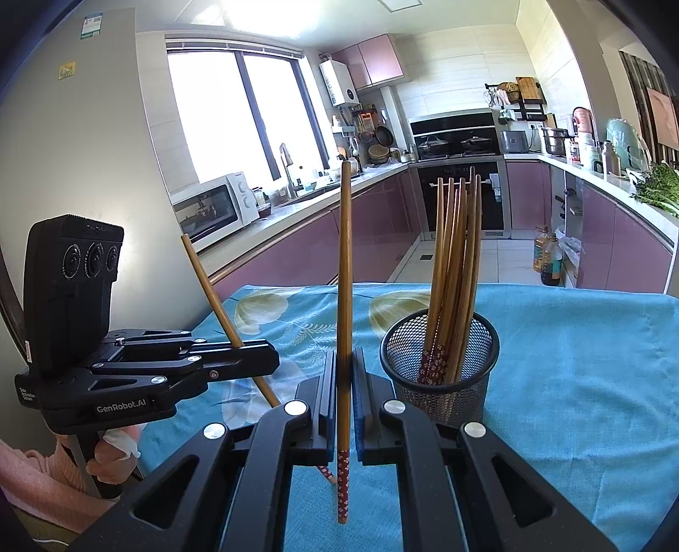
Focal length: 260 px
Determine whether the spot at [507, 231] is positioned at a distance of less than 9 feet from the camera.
Yes.
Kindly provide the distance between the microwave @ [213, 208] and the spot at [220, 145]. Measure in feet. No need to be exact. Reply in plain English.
Estimated: 3 feet.
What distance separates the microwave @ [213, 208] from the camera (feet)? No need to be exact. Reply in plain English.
3 feet from the camera.
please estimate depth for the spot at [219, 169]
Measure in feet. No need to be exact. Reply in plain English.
The spot at [219, 169] sits about 4 feet away.
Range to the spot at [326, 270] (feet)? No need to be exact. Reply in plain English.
Depth: 4 feet.
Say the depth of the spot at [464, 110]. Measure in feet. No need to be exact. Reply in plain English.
About 6 feet.
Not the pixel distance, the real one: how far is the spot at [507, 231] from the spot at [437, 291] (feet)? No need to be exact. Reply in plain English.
It's about 8 feet.
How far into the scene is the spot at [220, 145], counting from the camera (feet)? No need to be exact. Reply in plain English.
About 4 feet from the camera.
